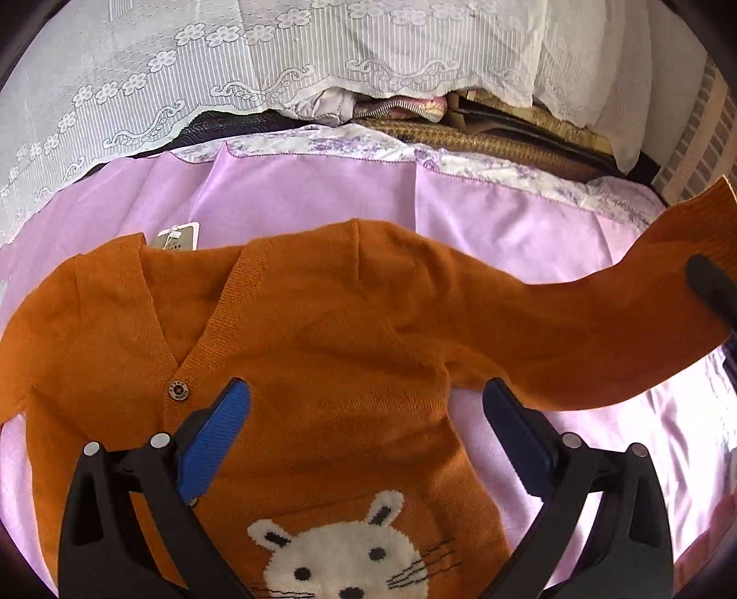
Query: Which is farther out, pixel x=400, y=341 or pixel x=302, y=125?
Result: Pixel x=302, y=125.
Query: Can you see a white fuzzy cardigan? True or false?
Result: False.
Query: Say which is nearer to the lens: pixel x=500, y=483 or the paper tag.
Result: Pixel x=500, y=483.
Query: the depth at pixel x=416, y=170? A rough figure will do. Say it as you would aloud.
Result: Two hundred sixty-nine millimetres.
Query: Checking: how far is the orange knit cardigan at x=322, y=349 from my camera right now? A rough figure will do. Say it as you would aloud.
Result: One hundred fifty-eight millimetres.
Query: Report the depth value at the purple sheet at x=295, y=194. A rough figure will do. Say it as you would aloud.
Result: Two hundred fifty-nine millimetres.
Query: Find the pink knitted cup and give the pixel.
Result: No pink knitted cup visible.
